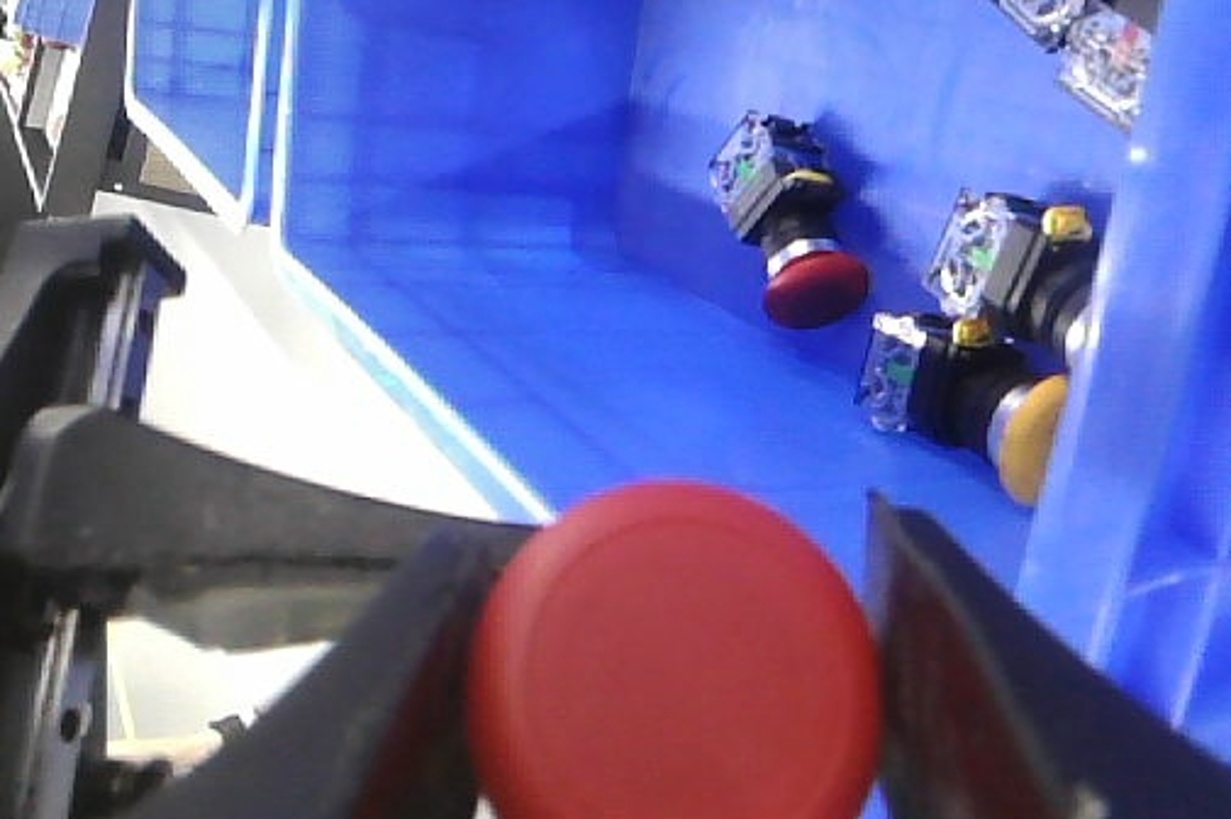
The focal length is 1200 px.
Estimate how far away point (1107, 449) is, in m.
0.153
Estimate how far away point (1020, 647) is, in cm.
8.7
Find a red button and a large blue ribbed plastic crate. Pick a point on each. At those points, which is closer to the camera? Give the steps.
Red button: at (676, 676), depth: about 9.6 cm
Large blue ribbed plastic crate: at (508, 103), depth: about 54.3 cm
Compare the depths: 9.6 < 54.3
Answer: red button
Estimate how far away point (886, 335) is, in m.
0.376
